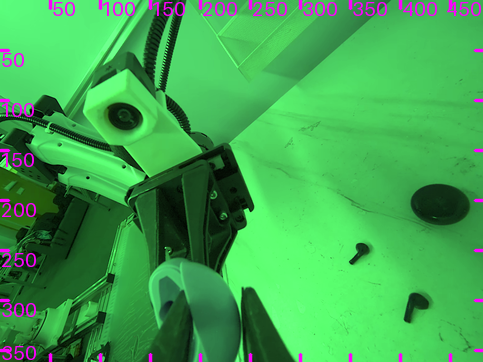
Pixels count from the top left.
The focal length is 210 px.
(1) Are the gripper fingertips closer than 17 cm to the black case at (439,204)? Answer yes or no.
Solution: No.
